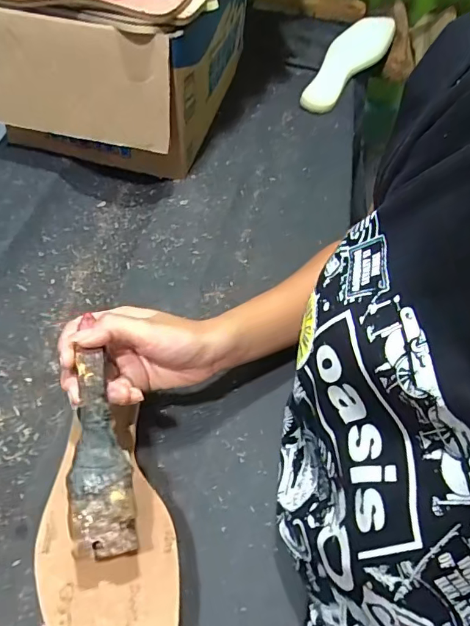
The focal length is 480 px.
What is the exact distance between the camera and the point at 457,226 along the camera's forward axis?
235 mm

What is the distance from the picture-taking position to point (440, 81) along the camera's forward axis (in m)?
0.262

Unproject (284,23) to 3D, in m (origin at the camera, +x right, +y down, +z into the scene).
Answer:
(0.087, -0.505, 0.843)

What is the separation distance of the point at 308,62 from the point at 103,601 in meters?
0.783

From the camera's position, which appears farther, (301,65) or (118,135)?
(301,65)

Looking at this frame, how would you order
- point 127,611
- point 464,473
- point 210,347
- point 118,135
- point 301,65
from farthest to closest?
point 301,65 > point 118,135 > point 210,347 > point 127,611 > point 464,473

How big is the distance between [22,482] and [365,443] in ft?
0.954

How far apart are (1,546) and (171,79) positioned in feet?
1.468

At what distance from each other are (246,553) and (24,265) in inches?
14.77

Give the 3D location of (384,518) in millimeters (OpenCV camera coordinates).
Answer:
(71, 97, 228)

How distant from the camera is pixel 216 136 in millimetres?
654

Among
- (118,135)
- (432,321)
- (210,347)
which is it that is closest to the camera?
(432,321)

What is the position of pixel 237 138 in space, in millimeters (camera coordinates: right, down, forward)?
(4, -237, 657)

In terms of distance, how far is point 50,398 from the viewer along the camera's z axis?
449mm

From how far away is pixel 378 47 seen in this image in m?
0.744

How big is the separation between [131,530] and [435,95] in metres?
0.302

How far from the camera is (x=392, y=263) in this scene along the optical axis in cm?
26.1

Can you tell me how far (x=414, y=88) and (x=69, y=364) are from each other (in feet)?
0.910

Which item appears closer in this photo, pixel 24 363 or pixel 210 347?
pixel 210 347

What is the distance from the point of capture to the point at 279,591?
356mm

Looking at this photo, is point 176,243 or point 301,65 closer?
point 176,243

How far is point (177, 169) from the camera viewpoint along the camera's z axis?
1.928ft

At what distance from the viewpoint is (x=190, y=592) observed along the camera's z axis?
1.149ft
